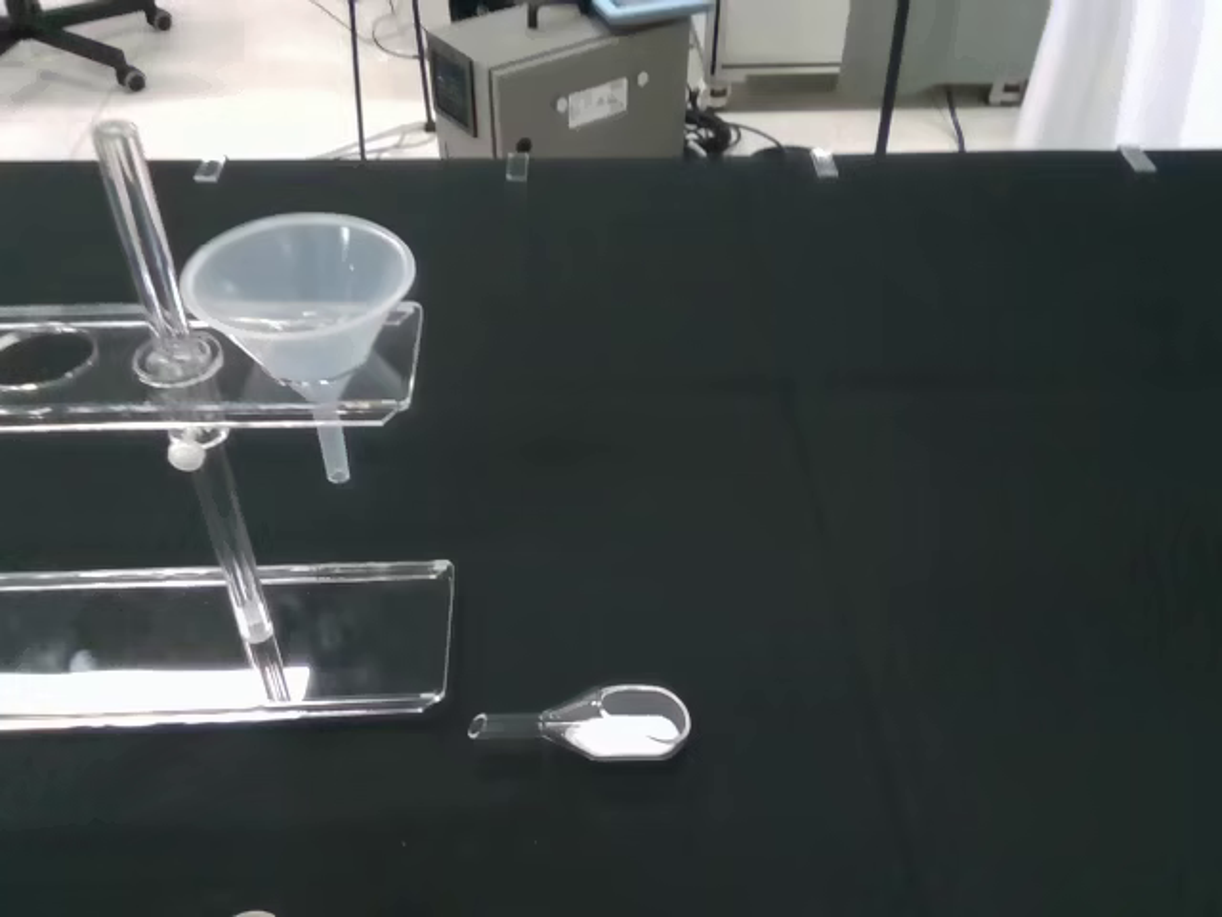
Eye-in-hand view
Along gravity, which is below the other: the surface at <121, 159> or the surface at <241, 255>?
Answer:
surface at <241, 255>
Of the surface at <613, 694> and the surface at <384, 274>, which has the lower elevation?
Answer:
surface at <613, 694>
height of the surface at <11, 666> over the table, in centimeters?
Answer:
0.0
